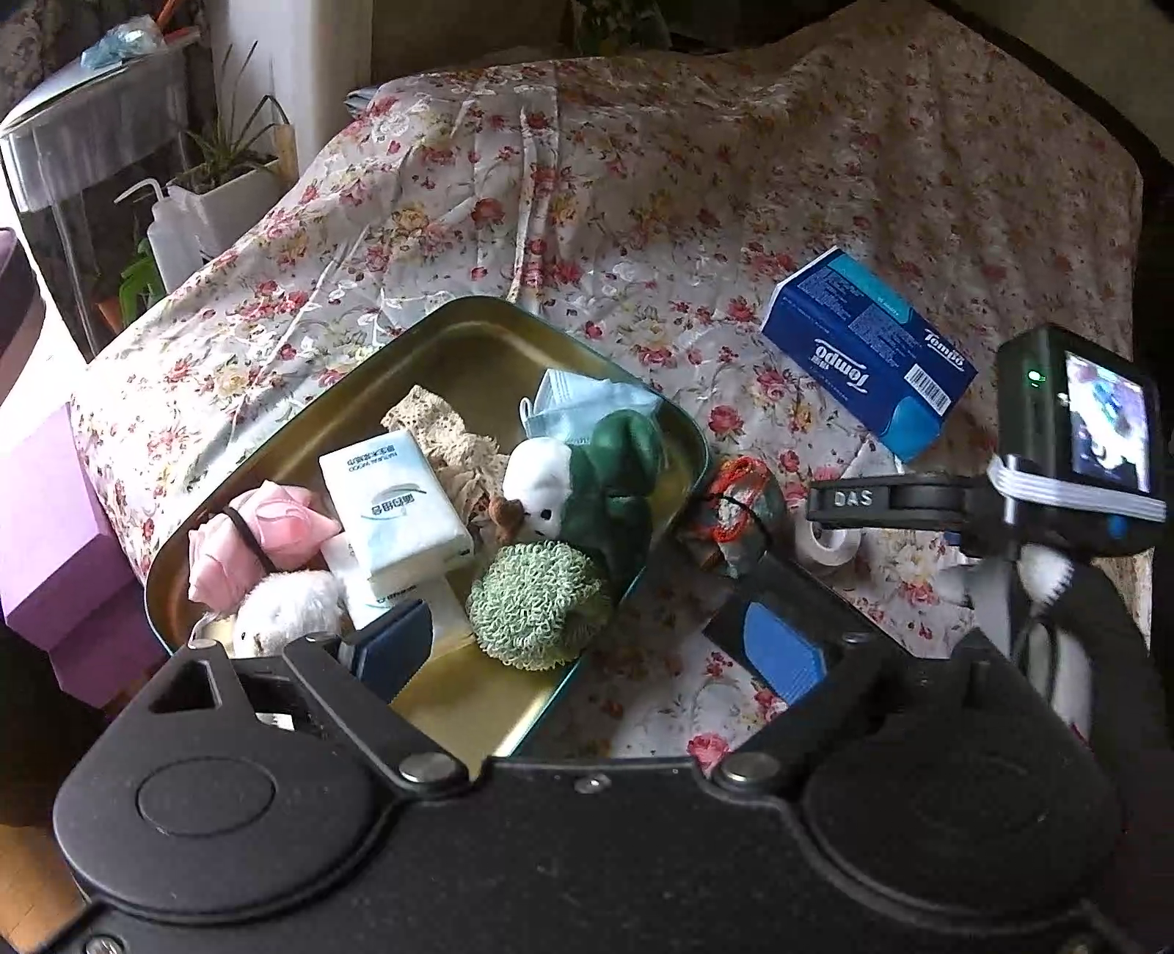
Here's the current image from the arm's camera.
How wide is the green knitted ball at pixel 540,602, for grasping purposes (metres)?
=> Looks like 0.057 metres.
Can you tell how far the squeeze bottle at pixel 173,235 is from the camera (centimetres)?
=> Looks like 46.6 centimetres.
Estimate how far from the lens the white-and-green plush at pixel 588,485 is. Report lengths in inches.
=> Close to 9.9 inches.
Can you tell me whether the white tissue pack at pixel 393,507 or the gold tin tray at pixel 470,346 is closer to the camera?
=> The white tissue pack sits closer.
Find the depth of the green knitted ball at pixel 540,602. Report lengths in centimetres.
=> Maybe 22.8 centimetres.
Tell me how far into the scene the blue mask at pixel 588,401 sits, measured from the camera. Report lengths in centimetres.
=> It's about 31.4 centimetres away.
